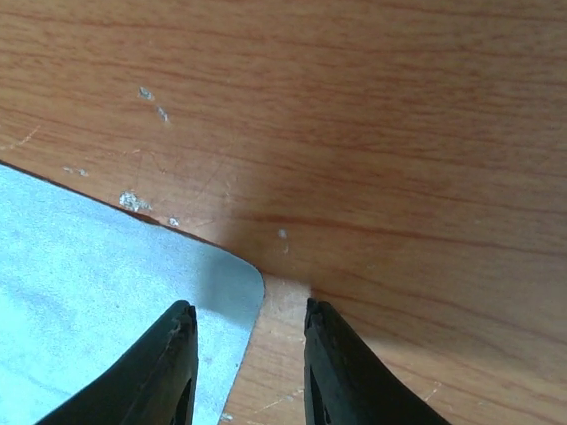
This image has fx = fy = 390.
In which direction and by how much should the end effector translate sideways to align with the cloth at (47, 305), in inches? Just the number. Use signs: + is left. 2.4
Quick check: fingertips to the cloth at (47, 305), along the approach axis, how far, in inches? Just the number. 0.6
